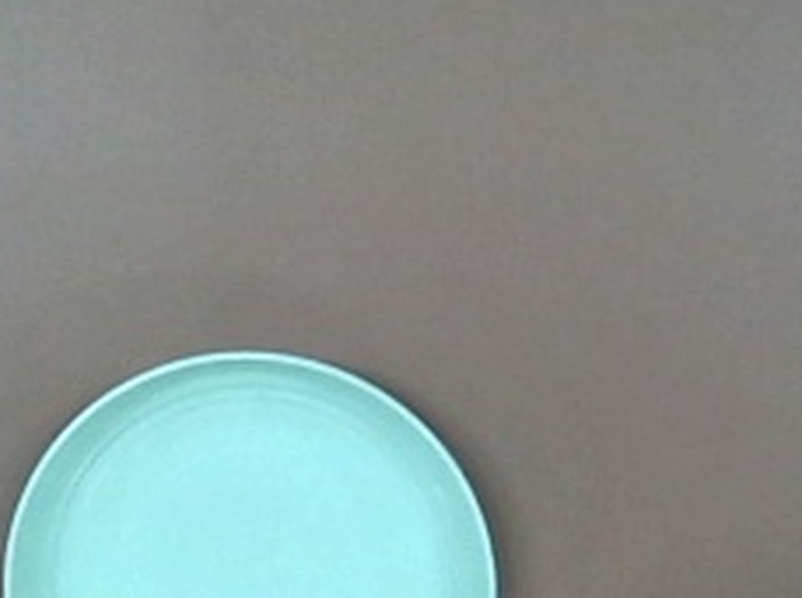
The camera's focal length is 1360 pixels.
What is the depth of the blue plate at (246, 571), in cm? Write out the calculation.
Actual span ≈ 19.9 cm
Opposite edges: (5, 592), (495, 592)
Span in the image = 495 - 5 = 490 px
Distance = focal length · actual span / span in the image = 1360 · 19.9 / 490 = 55.2 cm
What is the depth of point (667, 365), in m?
0.56
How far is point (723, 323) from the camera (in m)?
0.55
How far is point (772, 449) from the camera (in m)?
0.56
